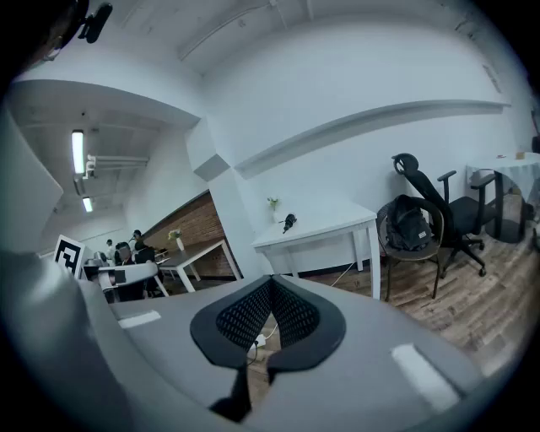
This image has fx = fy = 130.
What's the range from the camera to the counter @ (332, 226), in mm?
650 millimeters or so.
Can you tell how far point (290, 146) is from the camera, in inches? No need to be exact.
Approximately 47 inches.
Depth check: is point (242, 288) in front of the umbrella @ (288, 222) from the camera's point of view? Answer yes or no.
yes
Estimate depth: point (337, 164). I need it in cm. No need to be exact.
Close to 106 centimeters.
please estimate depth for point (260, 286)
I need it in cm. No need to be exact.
Point (260, 286) sits about 9 centimeters away.
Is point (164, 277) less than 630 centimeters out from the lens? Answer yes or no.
yes
